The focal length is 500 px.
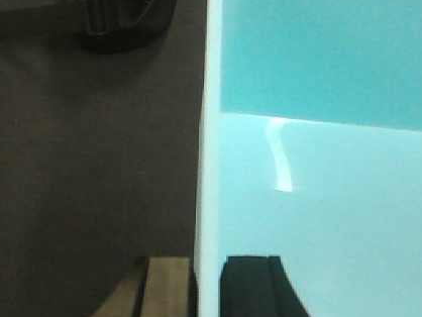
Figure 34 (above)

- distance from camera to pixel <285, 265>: 228 millimeters
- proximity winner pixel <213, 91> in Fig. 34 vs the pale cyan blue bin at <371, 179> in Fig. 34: pixel <213, 91> in Fig. 34
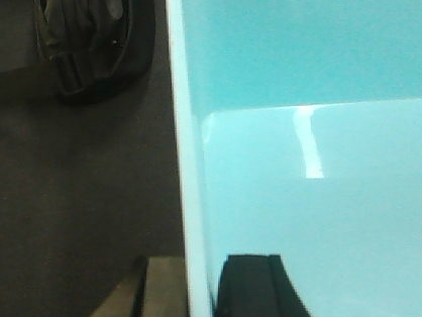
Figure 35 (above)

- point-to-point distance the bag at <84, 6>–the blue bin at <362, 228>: 369 millimeters
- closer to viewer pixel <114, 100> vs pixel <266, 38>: pixel <266, 38>
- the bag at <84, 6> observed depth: 484 millimeters
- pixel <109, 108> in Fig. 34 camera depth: 524 millimeters
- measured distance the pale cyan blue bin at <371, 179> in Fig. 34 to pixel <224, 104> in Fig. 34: 79 millimeters
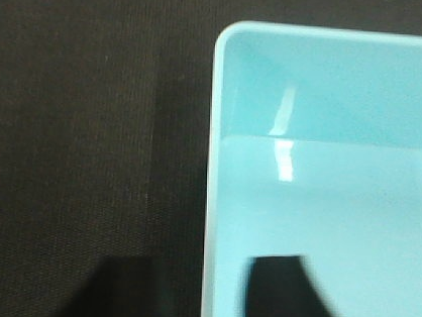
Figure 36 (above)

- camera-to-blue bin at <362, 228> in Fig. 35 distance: 225 millimeters
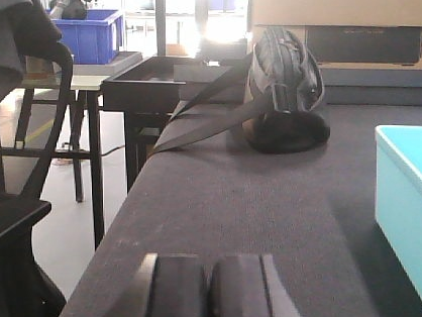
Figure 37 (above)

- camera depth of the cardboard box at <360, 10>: 1104 millimeters
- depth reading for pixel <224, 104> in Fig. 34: 249 millimeters
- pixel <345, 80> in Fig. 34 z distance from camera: 225 millimeters
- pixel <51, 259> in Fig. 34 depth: 424 millimeters
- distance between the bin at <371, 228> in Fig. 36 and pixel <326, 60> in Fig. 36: 117 millimeters
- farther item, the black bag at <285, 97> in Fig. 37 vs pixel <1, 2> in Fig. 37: pixel <1, 2> in Fig. 37
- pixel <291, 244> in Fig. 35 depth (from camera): 230 millimeters
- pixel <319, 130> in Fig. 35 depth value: 242 millimeters
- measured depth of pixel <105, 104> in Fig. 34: 526 millimeters
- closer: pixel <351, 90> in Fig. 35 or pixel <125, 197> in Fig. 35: pixel <351, 90> in Fig. 35
